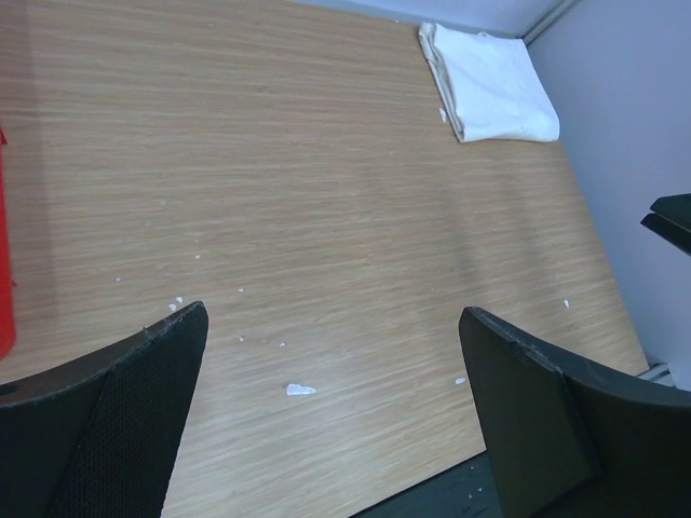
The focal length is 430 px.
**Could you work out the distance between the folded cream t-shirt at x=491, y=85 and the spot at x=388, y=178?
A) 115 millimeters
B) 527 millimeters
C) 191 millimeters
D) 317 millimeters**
D) 317 millimeters

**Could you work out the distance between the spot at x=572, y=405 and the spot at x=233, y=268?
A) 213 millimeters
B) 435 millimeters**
B) 435 millimeters

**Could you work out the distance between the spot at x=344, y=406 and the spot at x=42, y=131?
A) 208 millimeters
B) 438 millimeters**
B) 438 millimeters

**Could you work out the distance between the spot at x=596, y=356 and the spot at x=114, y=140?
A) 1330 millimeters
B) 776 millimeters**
B) 776 millimeters

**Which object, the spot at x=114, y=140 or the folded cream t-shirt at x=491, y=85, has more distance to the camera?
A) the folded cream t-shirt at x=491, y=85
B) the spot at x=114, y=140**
A) the folded cream t-shirt at x=491, y=85

